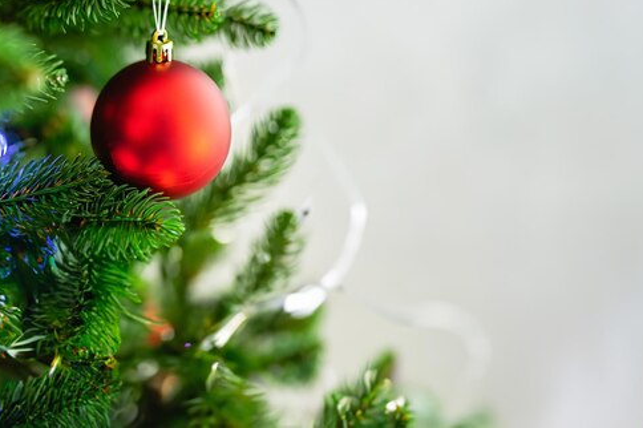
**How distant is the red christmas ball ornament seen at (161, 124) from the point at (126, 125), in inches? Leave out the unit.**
0.6

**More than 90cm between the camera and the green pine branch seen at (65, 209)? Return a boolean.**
false

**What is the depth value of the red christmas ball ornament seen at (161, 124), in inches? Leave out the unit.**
19.1

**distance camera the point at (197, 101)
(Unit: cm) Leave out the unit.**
49.1

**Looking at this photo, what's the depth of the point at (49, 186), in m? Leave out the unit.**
0.476

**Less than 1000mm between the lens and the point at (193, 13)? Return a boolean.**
true

